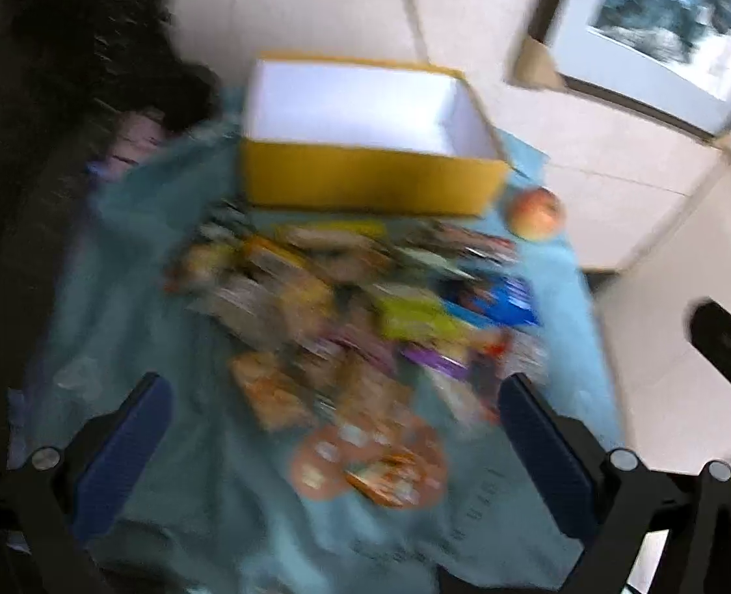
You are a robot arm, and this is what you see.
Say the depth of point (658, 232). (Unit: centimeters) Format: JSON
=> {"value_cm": 104.2}
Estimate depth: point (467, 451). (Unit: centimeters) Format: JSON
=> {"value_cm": 38.8}
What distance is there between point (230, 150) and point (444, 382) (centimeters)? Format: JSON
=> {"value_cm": 41.6}
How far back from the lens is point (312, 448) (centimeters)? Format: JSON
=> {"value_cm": 36.4}
